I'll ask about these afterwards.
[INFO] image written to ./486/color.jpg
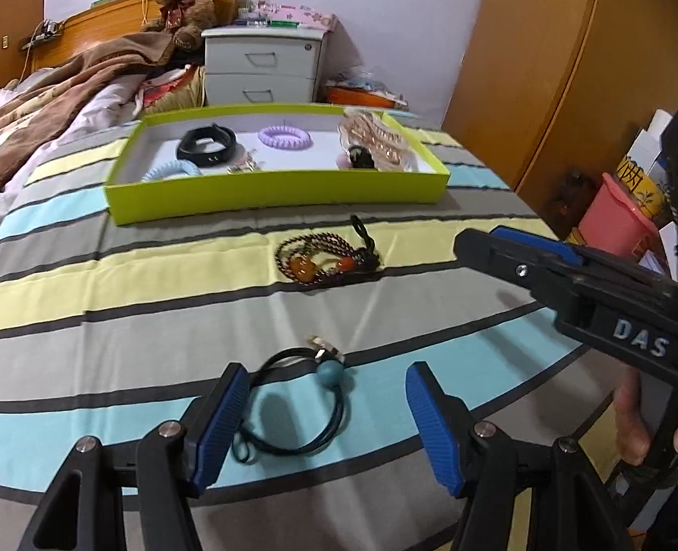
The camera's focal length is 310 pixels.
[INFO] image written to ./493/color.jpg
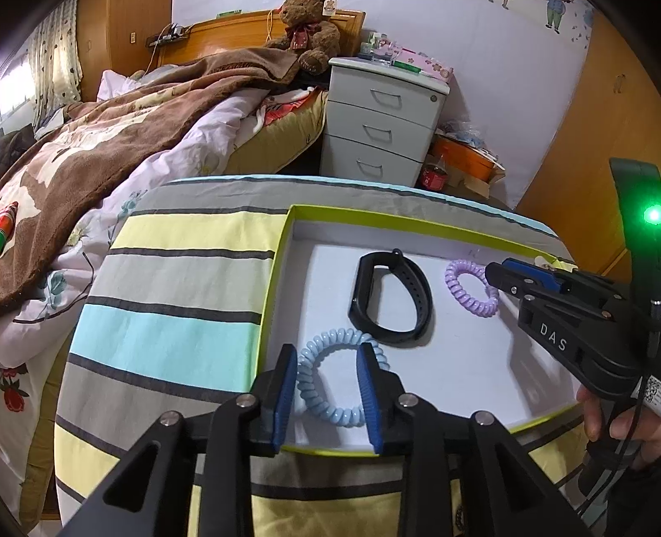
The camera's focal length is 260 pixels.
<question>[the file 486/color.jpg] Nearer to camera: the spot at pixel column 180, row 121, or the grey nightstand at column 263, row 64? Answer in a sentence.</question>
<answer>I'd say the spot at pixel column 180, row 121.</answer>
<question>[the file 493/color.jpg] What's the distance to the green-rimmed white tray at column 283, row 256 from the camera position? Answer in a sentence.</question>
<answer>Its depth is about 16.3 centimeters.</answer>
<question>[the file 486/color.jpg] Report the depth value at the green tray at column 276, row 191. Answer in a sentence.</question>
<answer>The green tray at column 276, row 191 sits about 21.0 centimeters away.</answer>
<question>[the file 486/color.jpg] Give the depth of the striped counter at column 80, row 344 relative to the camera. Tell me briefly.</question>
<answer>Roughly 12.2 centimeters from the viewpoint.</answer>
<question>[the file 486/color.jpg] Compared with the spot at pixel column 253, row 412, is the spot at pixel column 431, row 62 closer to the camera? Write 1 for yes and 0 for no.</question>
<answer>0</answer>
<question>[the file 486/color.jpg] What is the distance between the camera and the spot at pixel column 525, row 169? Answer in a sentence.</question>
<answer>The depth is 69.5 centimeters.</answer>
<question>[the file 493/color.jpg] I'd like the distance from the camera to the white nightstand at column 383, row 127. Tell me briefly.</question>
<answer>79.1 centimeters.</answer>
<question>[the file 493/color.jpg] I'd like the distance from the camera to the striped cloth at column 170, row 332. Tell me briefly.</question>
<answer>Around 13.9 centimeters.</answer>
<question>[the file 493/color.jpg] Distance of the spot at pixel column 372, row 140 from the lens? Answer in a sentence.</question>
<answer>Its depth is about 84.4 centimeters.</answer>
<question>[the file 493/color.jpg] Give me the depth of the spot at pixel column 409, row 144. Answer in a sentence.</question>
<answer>It's roughly 80.5 centimeters from the lens.</answer>
